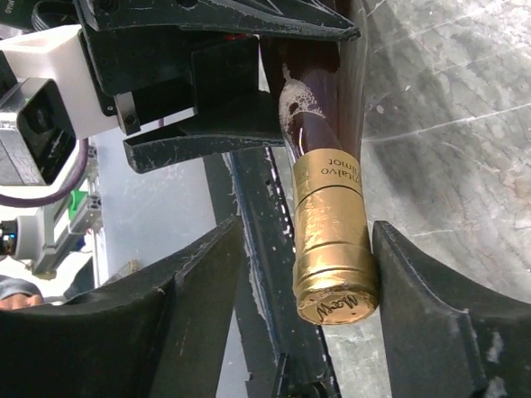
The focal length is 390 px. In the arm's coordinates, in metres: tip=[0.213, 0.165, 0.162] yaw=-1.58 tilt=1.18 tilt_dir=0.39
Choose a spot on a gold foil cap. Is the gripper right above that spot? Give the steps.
Gold foil cap: at (336, 287)
Where the gripper would land: (305, 229)
Error right in the image ~ 0.025 m
Error up in the image ~ -0.019 m
Image right, in the arm's axes = (cos(yaw), sin(yaw)) = (cos(-1.58), sin(-1.58)) = (-0.009, -1.000)
Image up, in the arm's axes = (-sin(yaw), cos(yaw)) = (1.000, -0.009)
Move = error right * image right + error up * image up = 0.025 * (-0.009, -1.000) + (-0.019) * (1.000, -0.009) = (-0.019, -0.025) m
Target = tip + move = (0.213, 0.165) + (-0.019, -0.025) = (0.194, 0.140) m
Length of the move = sqrt((-0.019)**2 + (-0.025)**2) = 0.031 m
Lined up (within 0.02 m)? 0.031 >= 0.02, so no
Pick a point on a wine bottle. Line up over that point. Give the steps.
Wine bottle: at (315, 68)
Where the gripper would land: (305, 229)
Error right in the image ~ -0.018 m (as if seen from straight overhead; perspective puts the point's pixel right of the landing spot)
Error up in the image ~ 0.077 m
Image right, in the arm's axes = (cos(yaw), sin(yaw)) = (cos(-1.58), sin(-1.58)) = (-0.009, -1.000)
Image up, in the arm's axes = (-sin(yaw), cos(yaw)) = (1.000, -0.009)
Move = error right * image right + error up * image up = -0.018 * (-0.009, -1.000) + 0.077 * (1.000, -0.009) = (0.077, 0.017) m
Target = tip + move = (0.213, 0.165) + (0.077, 0.017) = (0.290, 0.182) m
Length of the move = sqrt(0.077**2 + 0.017**2) = 0.079 m
Lined up before the move (within 0.02 m)? 0.079 >= 0.02, so no
